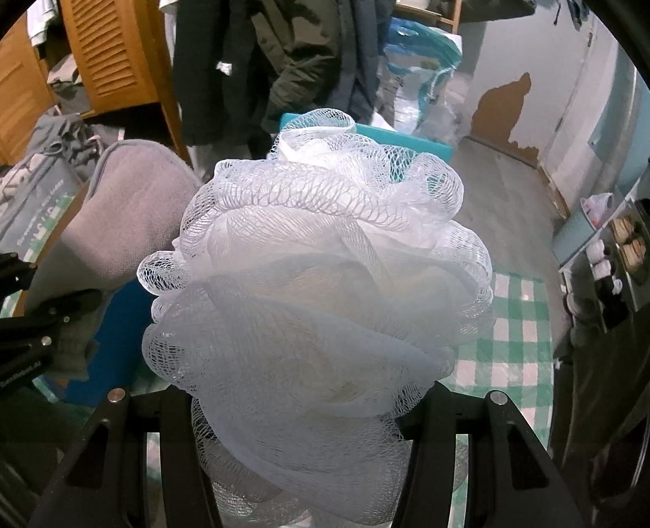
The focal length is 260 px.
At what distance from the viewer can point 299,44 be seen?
34.4cm

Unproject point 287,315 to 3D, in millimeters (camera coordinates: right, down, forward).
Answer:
(-10, 13, 68)

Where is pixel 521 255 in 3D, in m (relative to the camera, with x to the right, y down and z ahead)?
(0.840, -0.038, 0.891)

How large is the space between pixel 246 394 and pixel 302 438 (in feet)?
0.07

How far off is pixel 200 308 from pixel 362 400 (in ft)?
0.17

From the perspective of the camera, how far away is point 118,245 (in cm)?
12.6

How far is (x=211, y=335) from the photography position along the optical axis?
0.07 metres

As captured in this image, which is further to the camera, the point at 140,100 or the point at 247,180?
the point at 140,100

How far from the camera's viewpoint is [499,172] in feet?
3.87

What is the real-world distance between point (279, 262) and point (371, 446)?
6.3 cm

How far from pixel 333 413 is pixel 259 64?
0.63 m

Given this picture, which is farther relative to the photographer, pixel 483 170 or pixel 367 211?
pixel 483 170

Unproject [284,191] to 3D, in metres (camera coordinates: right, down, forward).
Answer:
(-0.012, -0.022, 0.076)

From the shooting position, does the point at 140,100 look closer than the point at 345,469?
No

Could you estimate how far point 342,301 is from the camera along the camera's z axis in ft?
0.24

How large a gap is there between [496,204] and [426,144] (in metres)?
0.85

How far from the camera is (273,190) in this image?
0.08m

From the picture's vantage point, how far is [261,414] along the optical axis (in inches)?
2.59

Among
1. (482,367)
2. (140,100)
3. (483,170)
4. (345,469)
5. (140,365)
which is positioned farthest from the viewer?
(483,170)

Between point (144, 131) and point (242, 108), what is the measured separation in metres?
0.73

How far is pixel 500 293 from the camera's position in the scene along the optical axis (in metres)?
0.35

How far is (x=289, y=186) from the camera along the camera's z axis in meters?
0.08

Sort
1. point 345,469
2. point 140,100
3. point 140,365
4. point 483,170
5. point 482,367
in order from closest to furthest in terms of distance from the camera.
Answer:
point 345,469 < point 140,365 < point 482,367 < point 140,100 < point 483,170
